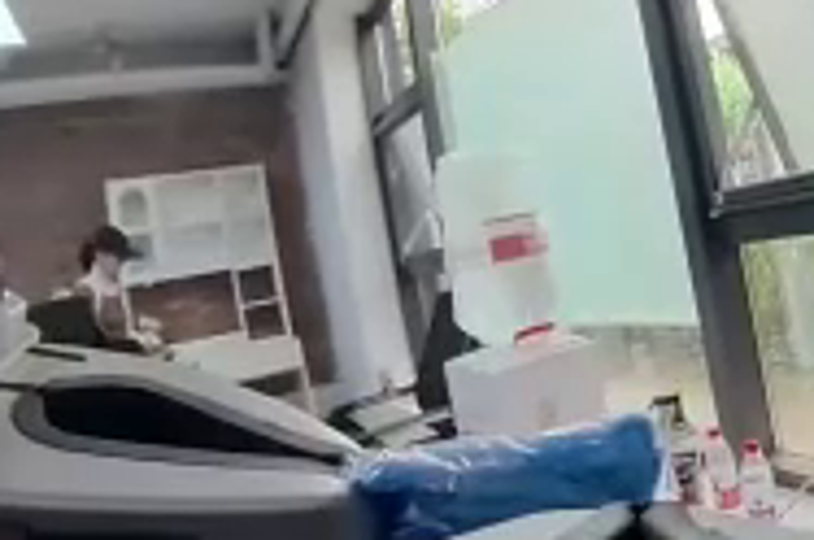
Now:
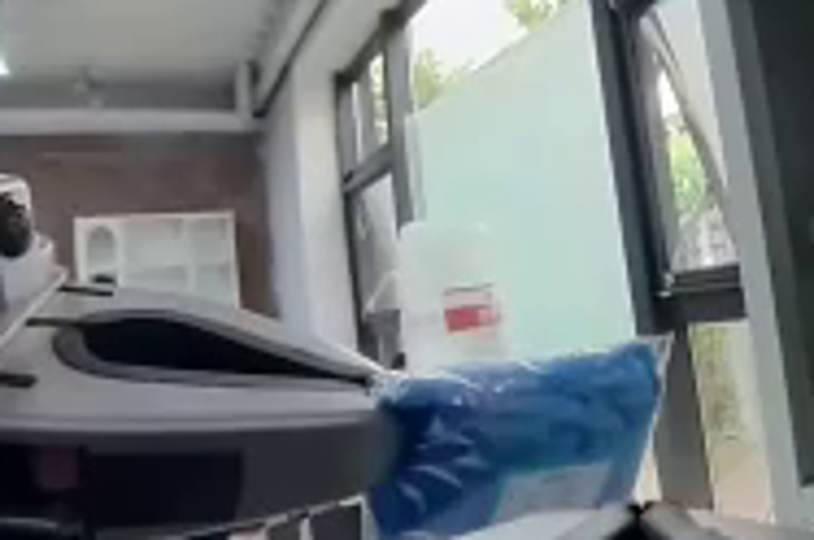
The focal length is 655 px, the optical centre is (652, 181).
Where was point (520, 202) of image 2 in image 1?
[556, 130]
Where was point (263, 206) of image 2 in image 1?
[293, 156]
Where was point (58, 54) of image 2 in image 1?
[74, 18]
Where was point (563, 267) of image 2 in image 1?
[606, 191]
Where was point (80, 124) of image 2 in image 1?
[101, 88]
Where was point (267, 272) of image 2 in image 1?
[302, 220]
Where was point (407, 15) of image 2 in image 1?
out of view
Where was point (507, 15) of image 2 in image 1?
out of view
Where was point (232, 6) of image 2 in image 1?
out of view
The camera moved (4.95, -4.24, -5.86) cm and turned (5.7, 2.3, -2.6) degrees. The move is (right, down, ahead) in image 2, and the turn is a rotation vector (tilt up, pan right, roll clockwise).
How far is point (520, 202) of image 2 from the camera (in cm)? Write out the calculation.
In image 1: (556, 130)
Lens distortion: small
Corrected for the turn = (556, 130) rotated by (-5.7, -2.3, 2.6) degrees = (530, 190)
Parallax in y = 190 - 202 = -12 px
Pixels from centre = 190 - 181 = 9 px
Depth = (focal length * move down - pixels from centre * move ahead) / parallax = (655 * (-4.24) - 9 * (-5.86)) / (-12) = (-2777.2 - (-52.74)) / (-12) = -2724.46 / (-12) = 227.0 cm
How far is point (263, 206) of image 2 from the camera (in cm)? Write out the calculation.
In image 1: (293, 156)
Lens distortion: too large to triangulate
Estimated depth ≈ 405.0 cm
